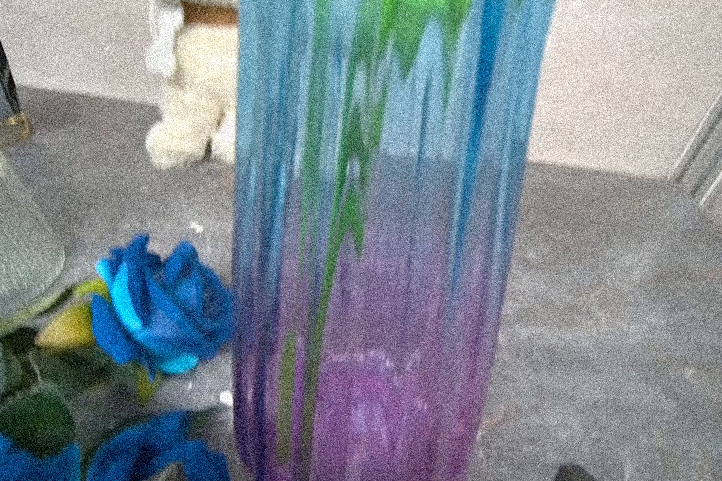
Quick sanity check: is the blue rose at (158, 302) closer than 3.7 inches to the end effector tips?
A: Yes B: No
B: No
